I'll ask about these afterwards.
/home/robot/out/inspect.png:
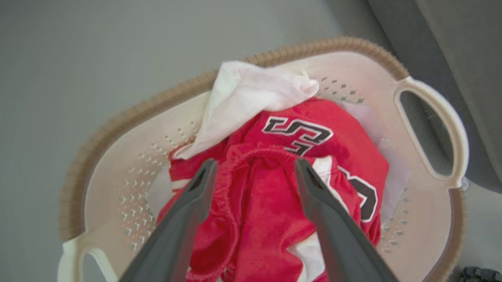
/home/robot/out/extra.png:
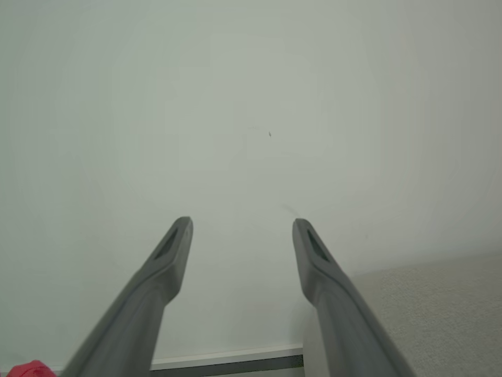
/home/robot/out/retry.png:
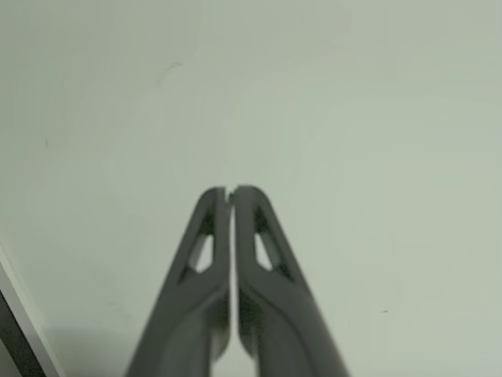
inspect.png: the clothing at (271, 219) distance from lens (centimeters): 14.1
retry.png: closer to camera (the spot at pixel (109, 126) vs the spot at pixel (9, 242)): spot at pixel (109, 126)
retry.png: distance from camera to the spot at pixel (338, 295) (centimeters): 75.0
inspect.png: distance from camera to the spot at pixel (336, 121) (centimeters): 17.9
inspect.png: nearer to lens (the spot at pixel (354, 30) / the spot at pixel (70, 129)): spot at pixel (70, 129)
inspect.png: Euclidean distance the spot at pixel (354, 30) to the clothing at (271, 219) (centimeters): 39.9
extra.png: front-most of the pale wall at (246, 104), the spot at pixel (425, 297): spot at pixel (425, 297)
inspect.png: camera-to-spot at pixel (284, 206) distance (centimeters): 14.4
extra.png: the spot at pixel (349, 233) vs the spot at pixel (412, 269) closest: spot at pixel (412, 269)
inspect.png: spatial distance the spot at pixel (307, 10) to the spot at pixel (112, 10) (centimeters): 32.3
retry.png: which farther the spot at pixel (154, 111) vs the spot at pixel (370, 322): spot at pixel (370, 322)
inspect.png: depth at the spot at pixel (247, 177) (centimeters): 14.9
